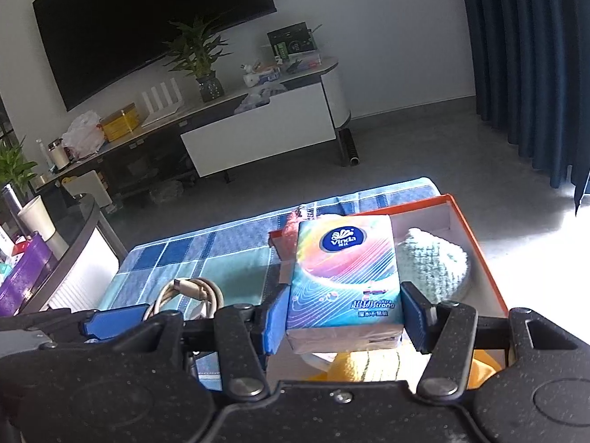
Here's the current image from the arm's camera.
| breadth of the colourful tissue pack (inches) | 1.8 |
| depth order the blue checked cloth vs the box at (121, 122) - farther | box |
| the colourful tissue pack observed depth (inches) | 5.0 |
